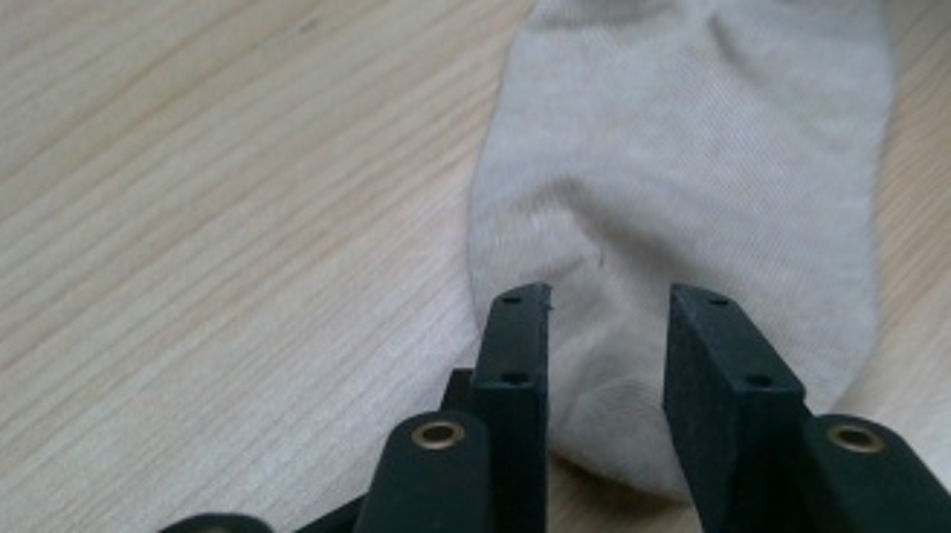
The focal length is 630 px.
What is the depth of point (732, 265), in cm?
11.5
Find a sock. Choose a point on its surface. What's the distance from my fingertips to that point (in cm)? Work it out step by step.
Where the fingertips would meet: at (601, 343), depth ~ 11.4 cm
Sock: at (682, 154), depth ~ 13.0 cm
Ahead = object depth - fingertip depth = 13.0 - 11.4 = 1.6 cm
Right of the fingertips ~ 1.8 cm
Down from the fingertips ~ -3.8 cm
Straight-line distance = sqrt(ahead**2 + right**2 + down**2) = sqrt(1.6**2 + 1.8**2 + (-3.8)**2) = 4.5 cm
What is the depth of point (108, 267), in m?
0.135
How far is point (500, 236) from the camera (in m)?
0.120
